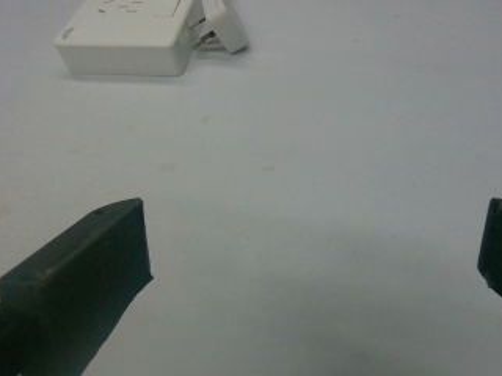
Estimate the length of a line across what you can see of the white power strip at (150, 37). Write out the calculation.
Real size ≈ 13.2 cm
Opposite edges: (57, 37), (245, 37)
Size in pixels = 245 − 57 = 188 px
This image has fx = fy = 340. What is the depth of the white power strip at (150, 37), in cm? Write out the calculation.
Distance = focal length × real size ÷ size in pixels = 340 × 13.2 ÷ 188 = 23.9 cm
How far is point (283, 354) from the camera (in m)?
0.139
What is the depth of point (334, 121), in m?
0.216
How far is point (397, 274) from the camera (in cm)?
15.7
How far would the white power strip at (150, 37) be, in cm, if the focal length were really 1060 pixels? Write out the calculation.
Distance = focal length × real size ÷ size in pixels = 1060 × 13.2 ÷ 188 = 74.4 cm
